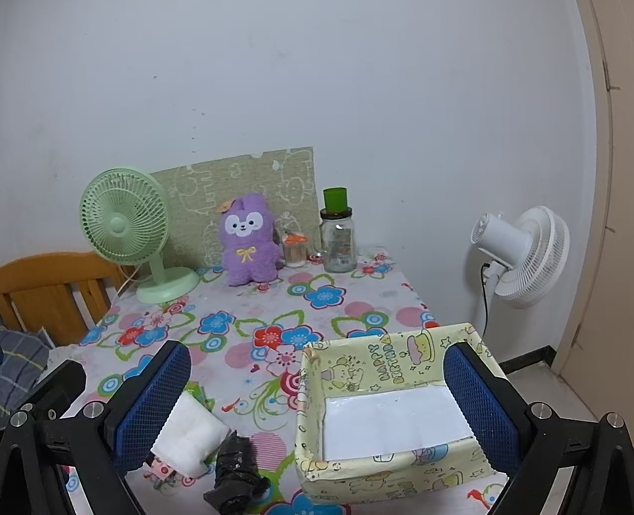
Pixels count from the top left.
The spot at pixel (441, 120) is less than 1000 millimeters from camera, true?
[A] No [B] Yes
B
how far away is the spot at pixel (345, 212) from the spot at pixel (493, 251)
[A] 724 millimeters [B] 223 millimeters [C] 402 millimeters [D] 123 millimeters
C
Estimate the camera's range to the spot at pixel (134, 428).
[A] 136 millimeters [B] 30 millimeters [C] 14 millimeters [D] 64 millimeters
D
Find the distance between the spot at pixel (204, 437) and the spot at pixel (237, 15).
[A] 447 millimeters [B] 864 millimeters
B
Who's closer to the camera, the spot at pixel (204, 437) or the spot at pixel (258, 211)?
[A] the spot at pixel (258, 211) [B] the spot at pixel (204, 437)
B
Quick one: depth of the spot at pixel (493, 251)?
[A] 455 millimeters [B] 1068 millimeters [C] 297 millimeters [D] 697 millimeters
D
